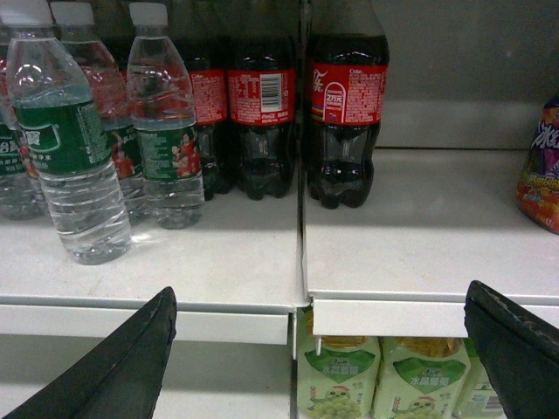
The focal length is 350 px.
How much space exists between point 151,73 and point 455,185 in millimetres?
405

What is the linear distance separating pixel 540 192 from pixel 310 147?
257 mm

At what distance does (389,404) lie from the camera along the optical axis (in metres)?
0.415

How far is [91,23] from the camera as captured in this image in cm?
31.3

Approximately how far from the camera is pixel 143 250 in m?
0.361

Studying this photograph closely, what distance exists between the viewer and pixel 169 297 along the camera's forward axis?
0.316 ft

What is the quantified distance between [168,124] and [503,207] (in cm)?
40.3

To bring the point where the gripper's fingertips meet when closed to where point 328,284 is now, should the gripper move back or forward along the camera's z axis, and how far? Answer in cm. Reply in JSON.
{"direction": "forward", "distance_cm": 20.0}

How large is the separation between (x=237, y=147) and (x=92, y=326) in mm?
246

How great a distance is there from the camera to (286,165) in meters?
0.442

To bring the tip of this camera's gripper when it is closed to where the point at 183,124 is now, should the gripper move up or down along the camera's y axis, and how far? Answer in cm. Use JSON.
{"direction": "up", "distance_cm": 11.5}

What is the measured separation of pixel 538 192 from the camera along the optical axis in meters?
0.379

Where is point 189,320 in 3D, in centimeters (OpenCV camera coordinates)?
(-8.2, 8.9, 29.8)

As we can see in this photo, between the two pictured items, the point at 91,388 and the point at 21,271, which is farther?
the point at 21,271

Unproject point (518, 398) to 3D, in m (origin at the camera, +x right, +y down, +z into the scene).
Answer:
(0.054, 0.042, 0.080)

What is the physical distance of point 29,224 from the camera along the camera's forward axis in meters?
0.396

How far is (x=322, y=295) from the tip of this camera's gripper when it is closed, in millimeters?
200

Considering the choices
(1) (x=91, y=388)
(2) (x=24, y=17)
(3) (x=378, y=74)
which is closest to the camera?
(1) (x=91, y=388)

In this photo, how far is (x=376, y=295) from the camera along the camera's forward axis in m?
0.294

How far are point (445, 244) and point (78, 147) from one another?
1.160ft

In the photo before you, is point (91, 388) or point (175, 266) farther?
point (175, 266)

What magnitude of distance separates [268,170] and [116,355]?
37.0cm

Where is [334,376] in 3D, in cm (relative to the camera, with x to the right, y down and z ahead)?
(5.6, 18.5, 40.1)

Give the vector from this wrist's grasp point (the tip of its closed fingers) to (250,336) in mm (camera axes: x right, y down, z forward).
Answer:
(-39, 81, 199)

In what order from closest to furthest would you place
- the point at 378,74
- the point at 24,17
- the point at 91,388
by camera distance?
the point at 91,388, the point at 24,17, the point at 378,74

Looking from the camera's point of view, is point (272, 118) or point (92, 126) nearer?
point (92, 126)

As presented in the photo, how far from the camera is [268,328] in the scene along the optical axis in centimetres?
29.8
